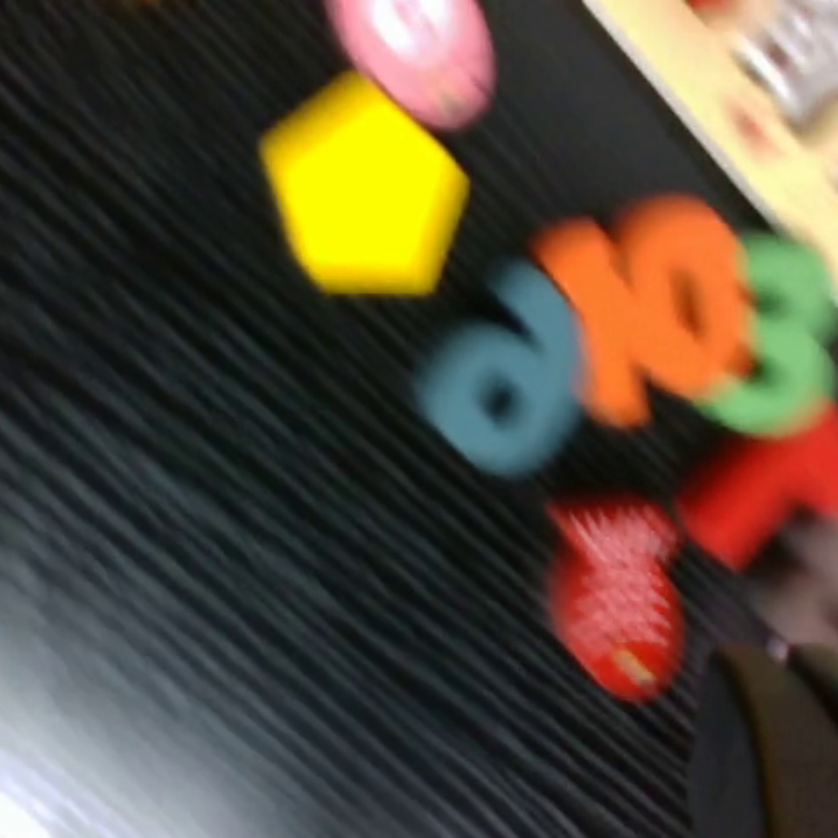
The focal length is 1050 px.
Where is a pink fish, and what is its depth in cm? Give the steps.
Location: (414, 49)
Endpoints: (353, 65), (494, 65)
Size in the image = 494 - 353 = 141 px
Physical size: about 2.9 cm
Distance from the camera = focal length * physical size / size in the image = 1050 * 2.9 / 141 = 21.6 cm
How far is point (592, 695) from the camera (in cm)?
25.3
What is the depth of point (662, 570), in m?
0.250
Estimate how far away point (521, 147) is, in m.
0.219
